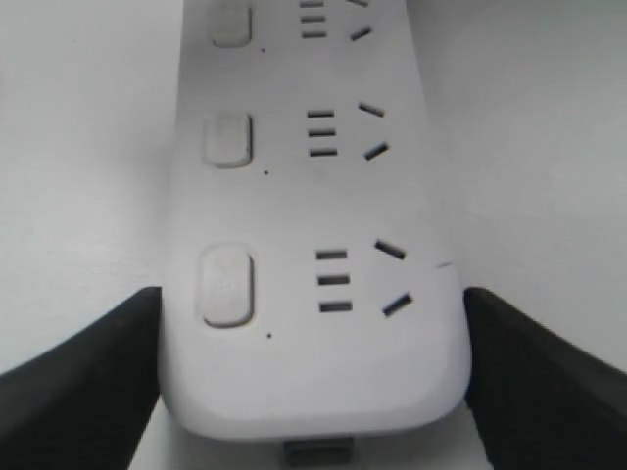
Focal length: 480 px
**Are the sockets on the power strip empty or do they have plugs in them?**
Empty

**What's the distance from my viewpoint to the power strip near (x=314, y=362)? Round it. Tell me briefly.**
Its depth is about 10 cm.

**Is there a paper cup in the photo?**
No

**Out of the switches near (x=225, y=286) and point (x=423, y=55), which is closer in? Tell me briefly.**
The switches near (x=225, y=286) is nearer.

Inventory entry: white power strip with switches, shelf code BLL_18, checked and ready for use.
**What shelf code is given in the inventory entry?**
BLL_18

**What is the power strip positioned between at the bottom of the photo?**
The two dark gripper fingers

